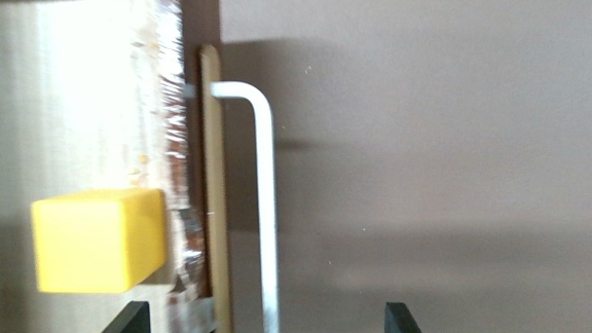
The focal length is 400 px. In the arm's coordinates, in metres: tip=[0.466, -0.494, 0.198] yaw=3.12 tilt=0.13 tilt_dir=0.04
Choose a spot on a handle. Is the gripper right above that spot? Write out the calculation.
Handle: at (266, 221)
Spot straight below the gripper: (310, 210)
Offset right in the image ≈ -0.011 m
Offset up in the image ≈ 0.026 m (measured parallel to the ground, though from here the point appears below the landing spot)
Image right, in the arm's axes = (cos(yaw), sin(yaw)) = (cos(3.12), sin(3.12)) = (-1.000, 0.022)
Image up, in the arm's axes = (-sin(yaw), cos(yaw)) = (-0.022, -1.000)
Move = offset right · image right + offset up · image up = -0.011 · (-1.000, 0.022) + 0.026 · (-0.022, -1.000) = (0.010, -0.026) m
New position = tip + move = (0.466, -0.494) + (0.010, -0.026) = (0.476, -0.520) m
Distance to move = √(0.010² + (-0.026)²) = 0.028 m
Lined up (within 0.02 m)? 0.028 ≥ 0.02, so no
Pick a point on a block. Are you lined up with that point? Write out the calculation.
Block: at (100, 239)
Spot straight below the gripper: (310, 210)
Offset right in the image ≈ -0.093 m
Offset up in the image ≈ 0.021 m (measured parallel to the ground, though from here the point appears below the landing spot)
Image right, in the arm's axes = (cos(yaw), sin(yaw)) = (cos(3.12), sin(3.12)) = (-1.000, 0.022)
Image up, in the arm's axes = (-sin(yaw), cos(yaw)) = (-0.022, -1.000)
Move = offset right · image right + offset up · image up = -0.093 · (-1.000, 0.022) + 0.021 · (-0.022, -1.000) = (0.093, -0.023) m
New position = tip + move = (0.466, -0.494) + (0.093, -0.023) = (0.559, -0.517) m
Distance to move = √(0.093² + (-0.023)²) = 0.096 m
Lined up (within 0.02 m)? 0.096 ≥ 0.02, so no
